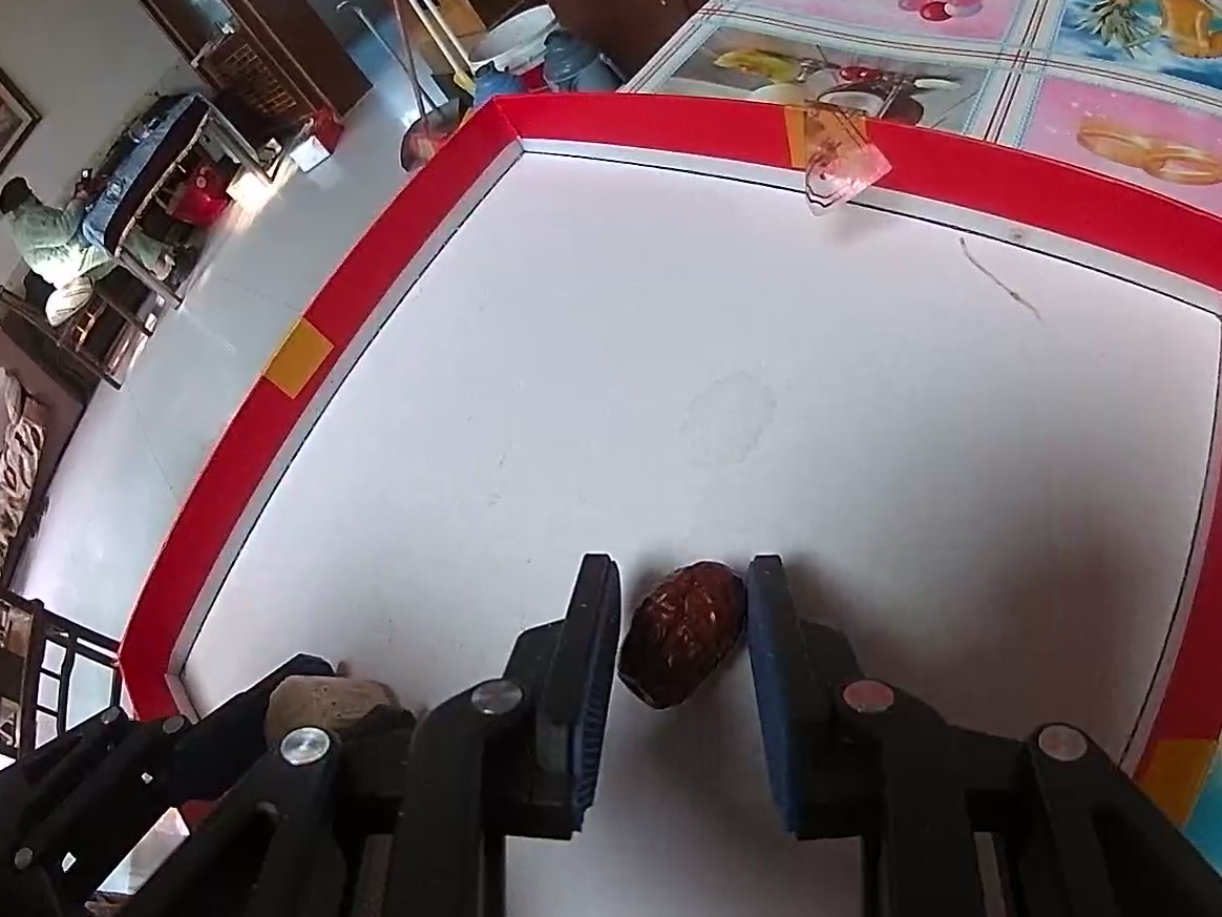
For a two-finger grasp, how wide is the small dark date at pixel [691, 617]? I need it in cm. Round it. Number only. 2
